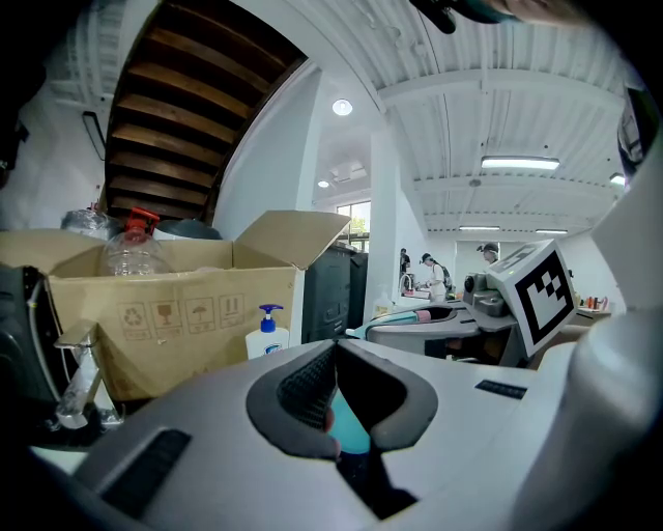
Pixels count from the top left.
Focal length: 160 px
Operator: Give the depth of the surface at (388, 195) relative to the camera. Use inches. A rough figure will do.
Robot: 50 inches.
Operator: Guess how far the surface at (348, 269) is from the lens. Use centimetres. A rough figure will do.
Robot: 123 centimetres.
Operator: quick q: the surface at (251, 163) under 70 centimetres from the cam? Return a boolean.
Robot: False
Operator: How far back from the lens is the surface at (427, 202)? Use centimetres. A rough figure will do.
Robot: 336 centimetres.
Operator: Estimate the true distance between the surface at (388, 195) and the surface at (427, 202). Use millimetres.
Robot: 2938 millimetres.
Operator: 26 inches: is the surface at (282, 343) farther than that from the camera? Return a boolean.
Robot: False
